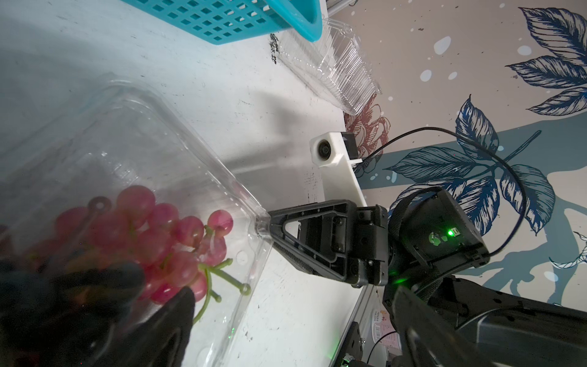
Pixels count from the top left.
Does the teal perforated basket located at (219, 20) fall outside a 10 cm radius around the gripper's fingertips? (yes/no) Answer: Yes
Measured from the camera's view, what's the offset of the container located at (117, 142) from the teal perforated basket located at (219, 20) in left/right, up/down and forward/back? (in cm) Use signs: + is right and down and forward. Answer: (-5.8, +9.7, -2.9)
